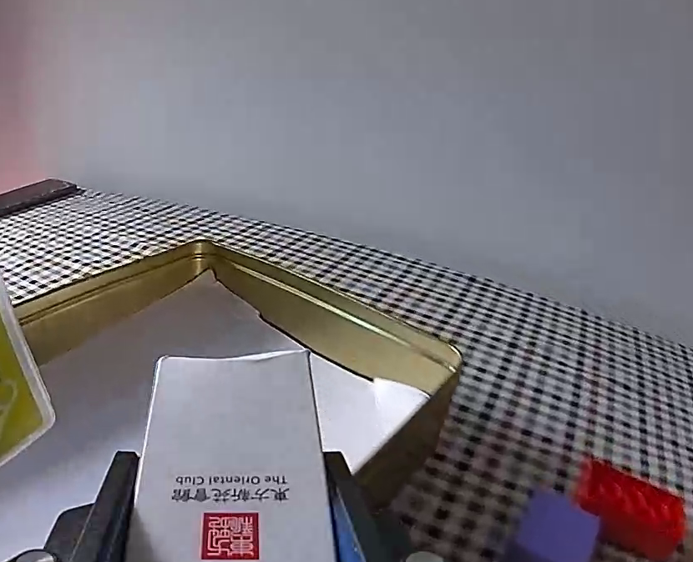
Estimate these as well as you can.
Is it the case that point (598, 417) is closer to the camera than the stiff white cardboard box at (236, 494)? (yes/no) no
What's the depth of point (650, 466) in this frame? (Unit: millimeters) around 259 mm
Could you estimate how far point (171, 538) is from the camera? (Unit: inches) around 3.3 in
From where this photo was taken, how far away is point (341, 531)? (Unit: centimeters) around 9.1 cm
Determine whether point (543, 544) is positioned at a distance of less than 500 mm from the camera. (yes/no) yes
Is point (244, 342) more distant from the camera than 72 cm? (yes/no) no
